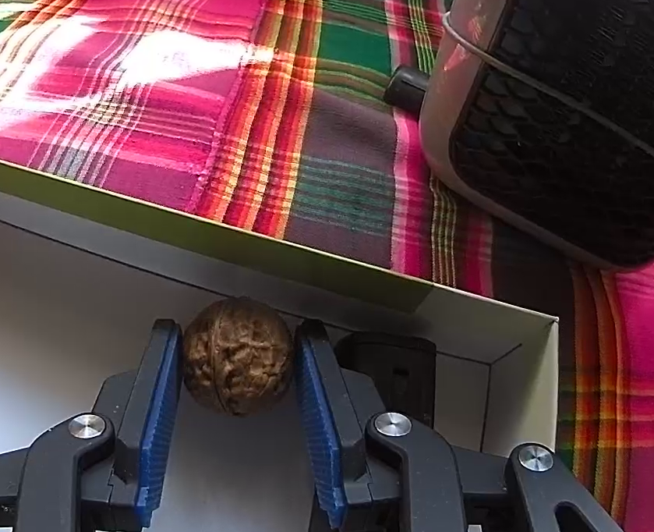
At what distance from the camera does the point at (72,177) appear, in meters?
approximately 0.148 meters

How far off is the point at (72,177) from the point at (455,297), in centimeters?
approximately 12.9 centimeters

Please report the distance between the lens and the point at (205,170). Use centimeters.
approximately 16.3 centimeters

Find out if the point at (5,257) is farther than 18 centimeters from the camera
no

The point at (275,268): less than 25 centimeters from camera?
yes

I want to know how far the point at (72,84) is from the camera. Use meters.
approximately 0.170 meters

